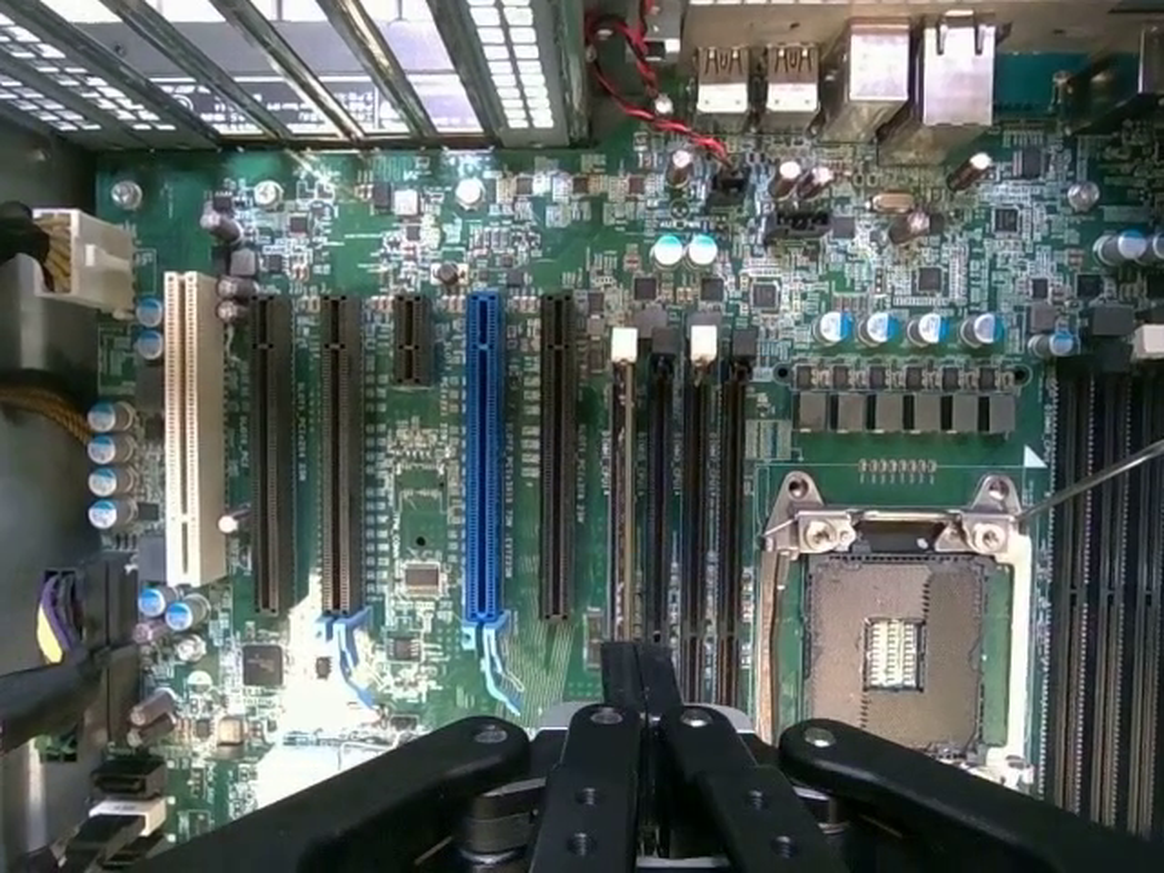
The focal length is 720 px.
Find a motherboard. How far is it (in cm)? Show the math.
Location: (486, 413)
Opposite edges: (100, 500), (1053, 447)
Span in the image = sqrt((1053 - 100)^2 + (500 - 447)^2) = 954 px
True span ≈ 26.9 cm
Depth = focal length * true span / span in the image = 720 * 26.9 / 954 = 20.3 cm
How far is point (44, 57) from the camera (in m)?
0.153
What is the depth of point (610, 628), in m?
0.205
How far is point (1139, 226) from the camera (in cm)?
19.7
